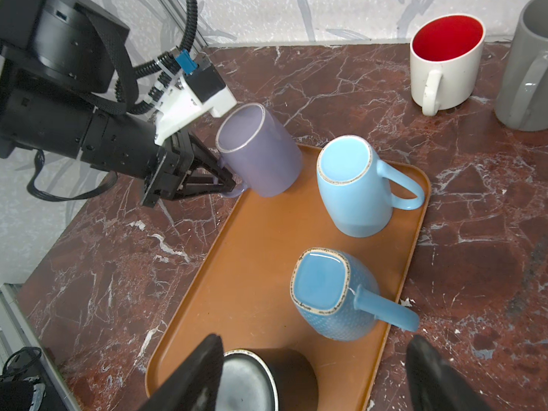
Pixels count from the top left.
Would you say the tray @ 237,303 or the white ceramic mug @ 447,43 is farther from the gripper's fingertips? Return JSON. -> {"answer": "white ceramic mug"}
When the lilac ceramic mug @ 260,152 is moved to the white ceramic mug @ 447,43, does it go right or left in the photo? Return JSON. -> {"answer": "right"}
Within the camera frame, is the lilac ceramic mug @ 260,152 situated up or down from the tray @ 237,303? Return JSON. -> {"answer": "up"}
